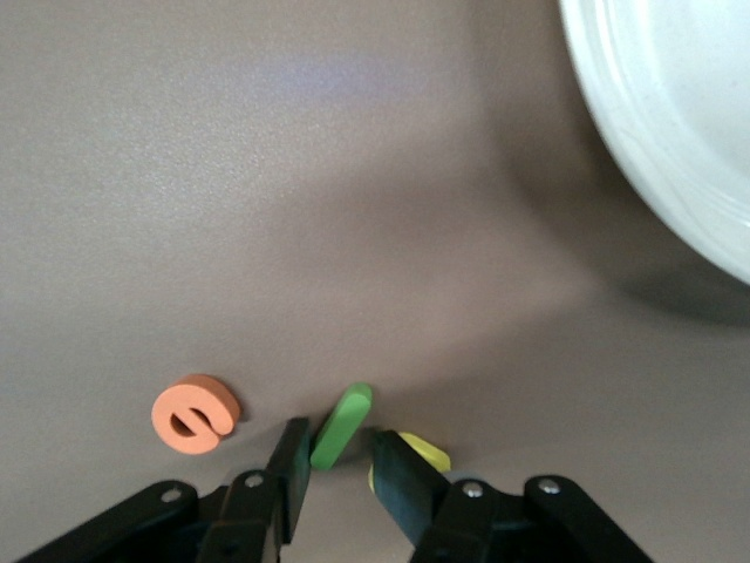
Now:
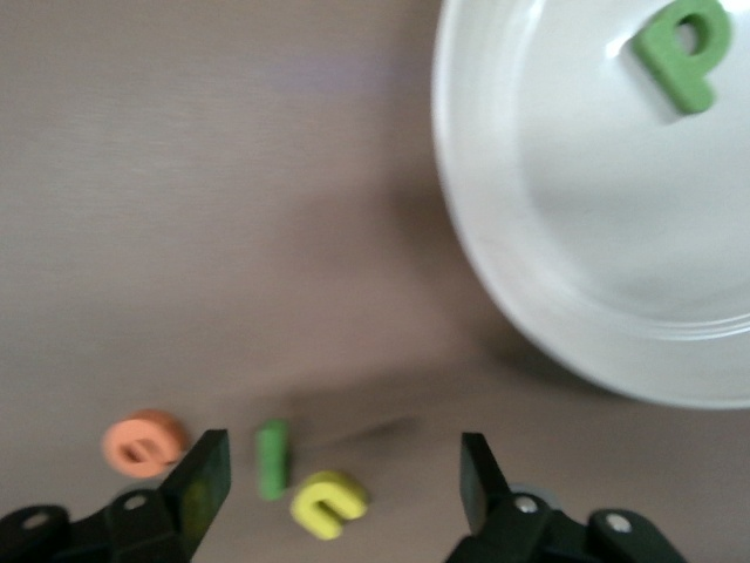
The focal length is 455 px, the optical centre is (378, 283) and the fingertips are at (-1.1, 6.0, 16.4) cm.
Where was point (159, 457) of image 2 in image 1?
[215, 429]
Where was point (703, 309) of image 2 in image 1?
out of view
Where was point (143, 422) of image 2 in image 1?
[194, 387]
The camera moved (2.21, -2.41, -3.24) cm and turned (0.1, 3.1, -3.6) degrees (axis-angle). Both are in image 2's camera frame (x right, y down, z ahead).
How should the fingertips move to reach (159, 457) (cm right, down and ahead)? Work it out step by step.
Match in image 1: (215, 429)
Lens distortion: small
Without the rotation = (215, 429) rotated by (-0.1, -3.1, 3.6) degrees = (177, 422)
Shift in y = 422 - 457 = -35 px
Pixels from centre = 422 - 283 = 139 px
Depth = (focal length × move down - pixels from centre × move ahead) / shift = (455 × (-2.41) - 139 × (-3.24)) / (-35) = (-1096.55 - (-450.36)) / (-35) = -646.19 / (-35) = 18.5 cm
Right of the camera = (x - centre x) × depth / focal length = (159 - 378) × 18.5 / 455 = -8.9 cm
Down from the camera = (y - centre y) × depth / focal length = (457 - 283) × 18.5 / 455 = 7.1 cm
Offset = (right, down, depth) - fingertips = (-8.9, 7.1, 18.5) - (-1.1, 6.0, 16.4) = (-7.8, 1.1, 2.1) cm
Between the fingers? no
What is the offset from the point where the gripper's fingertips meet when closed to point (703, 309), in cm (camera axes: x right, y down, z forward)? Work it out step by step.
Match in image 1: out of view, so can't triangulate
Depth ≈ 16.2 cm
Right of the camera = (x - centre x) × depth / focal length = (703 - 378) × 16.2 / 455 = 11.6 cm
Down from the camera = (y - centre y) × depth / focal length = (309 - 283) × 16.2 / 455 = 0.9 cm
Offset = (right, down, depth) - fingertips = (11.6, 0.9, 16.2) - (-1.1, 6.0, 16.4) = (12.7, -5.1, -0.2) cm
Between the fingers? no
